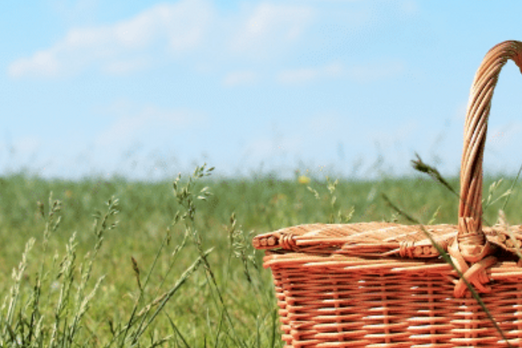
The true width of the braided wicker knot is 0.037 m.
The distance from the camera to the braided wicker knot is 1.025 m.
From one end to the other, the braided wicker knot is roughly 0.055 m.
